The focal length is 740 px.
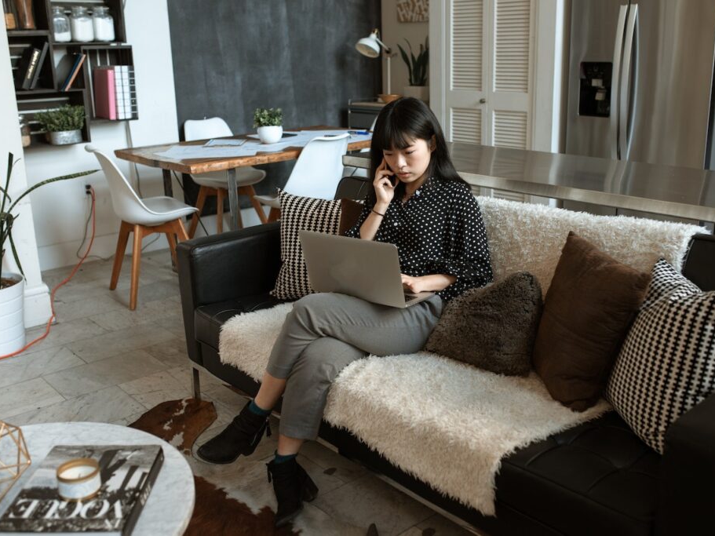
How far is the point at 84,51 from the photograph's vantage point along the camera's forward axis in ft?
13.9

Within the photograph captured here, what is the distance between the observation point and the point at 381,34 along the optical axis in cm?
586

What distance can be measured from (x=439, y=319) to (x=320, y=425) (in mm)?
451

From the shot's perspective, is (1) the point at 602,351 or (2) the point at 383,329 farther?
(2) the point at 383,329

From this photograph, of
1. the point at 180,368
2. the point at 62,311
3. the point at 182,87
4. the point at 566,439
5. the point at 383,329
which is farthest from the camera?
the point at 182,87

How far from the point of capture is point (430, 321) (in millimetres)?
2093

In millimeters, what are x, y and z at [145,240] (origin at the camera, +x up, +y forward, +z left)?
(182, 4900, 1402)

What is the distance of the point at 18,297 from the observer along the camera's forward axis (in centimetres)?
319

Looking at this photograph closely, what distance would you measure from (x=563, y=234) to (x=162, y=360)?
6.04ft

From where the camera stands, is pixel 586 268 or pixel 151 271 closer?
pixel 586 268

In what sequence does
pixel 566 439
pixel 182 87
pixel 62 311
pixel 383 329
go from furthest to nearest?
1. pixel 182 87
2. pixel 62 311
3. pixel 383 329
4. pixel 566 439

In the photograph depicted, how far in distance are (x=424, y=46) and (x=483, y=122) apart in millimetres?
1172

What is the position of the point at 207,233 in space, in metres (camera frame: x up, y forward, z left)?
(0.22, 4.72, 0.96)

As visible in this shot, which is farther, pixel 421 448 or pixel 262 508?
pixel 262 508

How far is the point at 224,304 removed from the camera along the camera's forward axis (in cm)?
254

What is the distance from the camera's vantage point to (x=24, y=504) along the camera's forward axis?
4.51 feet

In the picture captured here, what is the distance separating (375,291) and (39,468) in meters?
0.93

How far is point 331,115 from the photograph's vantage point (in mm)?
5657

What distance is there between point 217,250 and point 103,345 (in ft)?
3.67

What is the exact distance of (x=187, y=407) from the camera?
2.67 m

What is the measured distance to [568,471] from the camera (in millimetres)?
1472

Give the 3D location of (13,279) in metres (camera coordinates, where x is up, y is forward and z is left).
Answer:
(-0.05, 3.30, 1.53)

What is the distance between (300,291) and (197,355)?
0.44 meters
